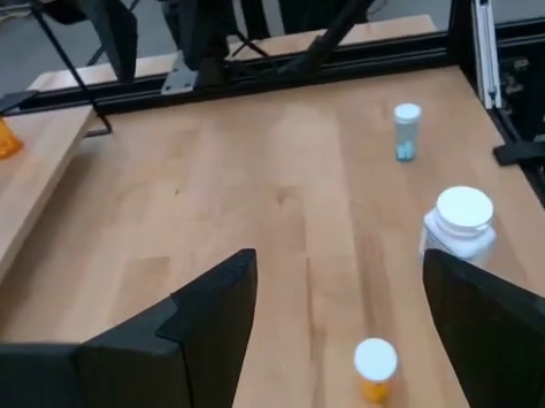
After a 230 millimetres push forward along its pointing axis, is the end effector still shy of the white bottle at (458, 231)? No
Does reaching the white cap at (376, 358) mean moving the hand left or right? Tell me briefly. The white cap at (376, 358) lies to the gripper's right.
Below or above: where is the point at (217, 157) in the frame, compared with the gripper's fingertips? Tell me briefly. In the frame, the point at (217, 157) is above the gripper's fingertips.
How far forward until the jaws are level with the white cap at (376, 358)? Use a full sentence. In the pointing direction, the distance still to close between the jaws and the white cap at (376, 358) is 86 millimetres.
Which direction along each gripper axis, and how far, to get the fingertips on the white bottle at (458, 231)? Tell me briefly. Go 99 millimetres right, 53 millimetres down and 147 millimetres forward.
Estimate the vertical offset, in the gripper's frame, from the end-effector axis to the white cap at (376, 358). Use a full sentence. For the arm to point straight at the white cap at (376, 358), its up/down shift in the gripper's own frame is 111 millimetres down.
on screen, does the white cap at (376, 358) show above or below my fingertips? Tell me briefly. In the camera image, the white cap at (376, 358) is below the fingertips.
